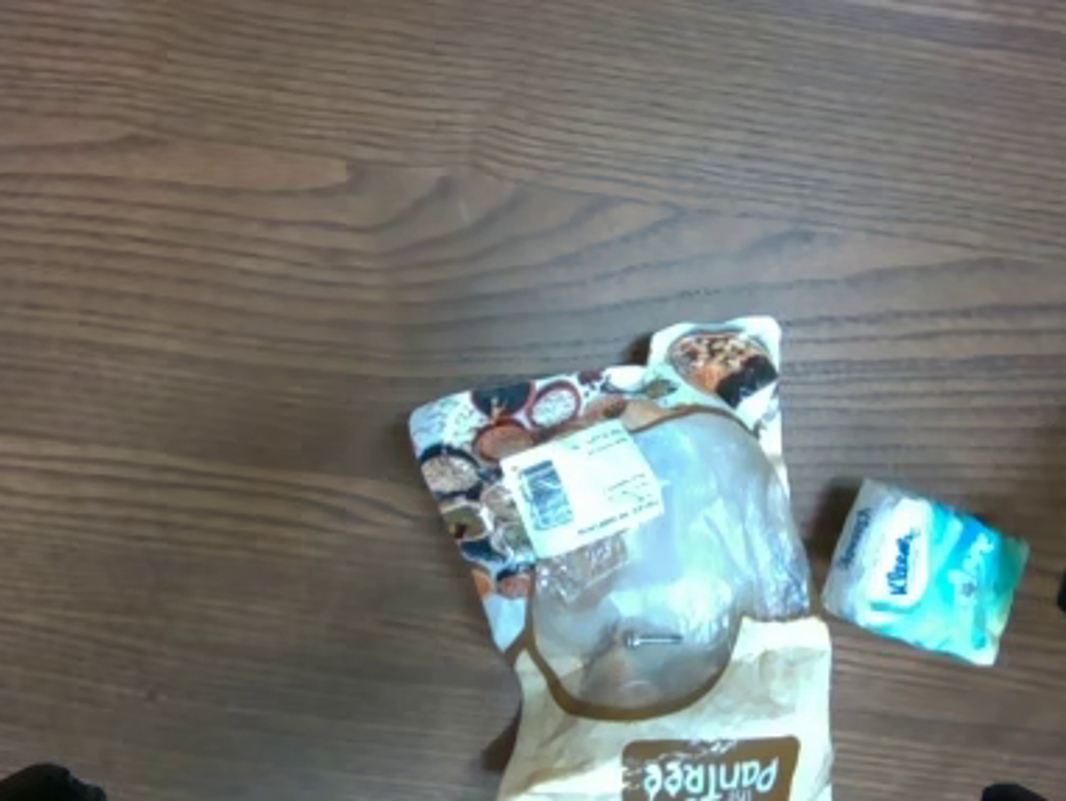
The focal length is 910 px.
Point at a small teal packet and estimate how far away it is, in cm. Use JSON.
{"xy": [925, 573], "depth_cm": 33.3}
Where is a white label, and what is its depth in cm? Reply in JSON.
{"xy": [584, 484], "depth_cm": 31.7}
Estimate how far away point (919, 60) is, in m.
0.36
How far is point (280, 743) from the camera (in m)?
0.37
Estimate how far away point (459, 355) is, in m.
0.36
